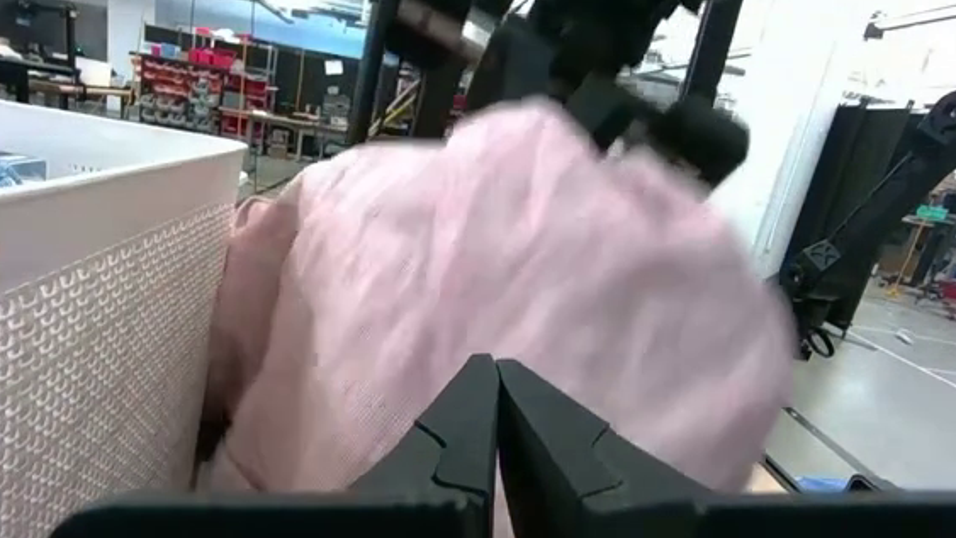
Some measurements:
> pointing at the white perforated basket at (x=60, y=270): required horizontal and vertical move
4.5 inches left / 0.3 inches up
